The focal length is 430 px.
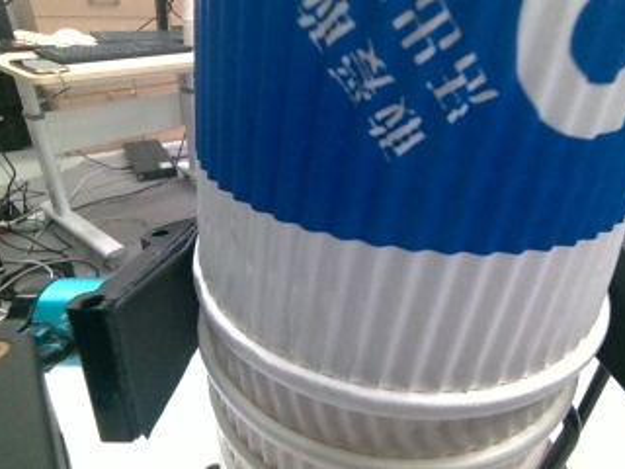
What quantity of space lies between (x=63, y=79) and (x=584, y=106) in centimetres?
129.6

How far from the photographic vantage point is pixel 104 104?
165.6cm

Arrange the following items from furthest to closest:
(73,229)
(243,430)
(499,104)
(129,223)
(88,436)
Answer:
(129,223)
(73,229)
(88,436)
(243,430)
(499,104)

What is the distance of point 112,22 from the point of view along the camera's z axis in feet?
7.17

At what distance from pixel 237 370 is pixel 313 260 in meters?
0.02

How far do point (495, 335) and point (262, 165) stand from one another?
0.03 m

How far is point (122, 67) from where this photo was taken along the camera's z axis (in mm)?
1247

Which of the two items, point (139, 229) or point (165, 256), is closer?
point (165, 256)

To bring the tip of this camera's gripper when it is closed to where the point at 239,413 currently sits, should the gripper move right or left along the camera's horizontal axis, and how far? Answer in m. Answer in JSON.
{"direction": "left", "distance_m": 0.029}

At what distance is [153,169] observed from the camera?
2.12 meters

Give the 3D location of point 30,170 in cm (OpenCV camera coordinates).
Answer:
(-135.0, -30.5, 214.3)

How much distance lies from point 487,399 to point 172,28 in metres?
2.02

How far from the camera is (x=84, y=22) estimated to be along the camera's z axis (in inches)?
83.37

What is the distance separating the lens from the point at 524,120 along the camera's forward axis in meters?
0.04

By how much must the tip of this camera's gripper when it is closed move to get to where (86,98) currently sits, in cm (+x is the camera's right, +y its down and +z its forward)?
(-84.4, -50.6, 151.0)

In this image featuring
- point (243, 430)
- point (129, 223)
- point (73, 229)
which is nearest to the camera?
point (243, 430)

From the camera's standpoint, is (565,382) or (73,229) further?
(73,229)

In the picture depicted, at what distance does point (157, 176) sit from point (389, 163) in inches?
87.71

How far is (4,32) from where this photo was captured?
139.9cm

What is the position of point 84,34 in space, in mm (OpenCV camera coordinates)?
(-784, -694, 1528)

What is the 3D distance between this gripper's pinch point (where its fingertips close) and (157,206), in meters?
1.90

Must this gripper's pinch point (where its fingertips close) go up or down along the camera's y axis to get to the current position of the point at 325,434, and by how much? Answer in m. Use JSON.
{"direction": "down", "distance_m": 0.018}

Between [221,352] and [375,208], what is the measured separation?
3.5 cm

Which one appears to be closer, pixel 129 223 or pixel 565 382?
pixel 565 382

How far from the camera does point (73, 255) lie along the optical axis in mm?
1535

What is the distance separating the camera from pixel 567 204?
0.04 meters

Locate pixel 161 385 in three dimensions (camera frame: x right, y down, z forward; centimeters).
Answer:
(-2.7, 2.7, 7.8)
